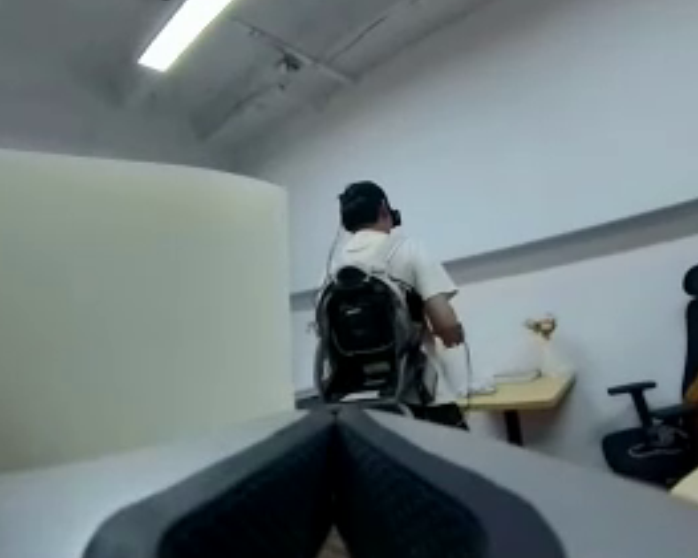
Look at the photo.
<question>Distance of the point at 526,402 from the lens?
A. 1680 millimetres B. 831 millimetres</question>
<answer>A</answer>
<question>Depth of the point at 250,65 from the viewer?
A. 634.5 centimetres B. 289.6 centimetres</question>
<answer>B</answer>
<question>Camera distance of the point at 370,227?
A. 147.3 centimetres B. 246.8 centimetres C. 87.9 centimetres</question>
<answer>A</answer>
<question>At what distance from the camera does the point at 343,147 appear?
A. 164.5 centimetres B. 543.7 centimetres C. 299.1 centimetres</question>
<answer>C</answer>
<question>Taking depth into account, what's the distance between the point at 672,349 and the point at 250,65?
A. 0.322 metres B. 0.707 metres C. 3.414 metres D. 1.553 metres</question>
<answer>C</answer>
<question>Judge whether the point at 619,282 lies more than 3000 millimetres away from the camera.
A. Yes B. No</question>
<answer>B</answer>
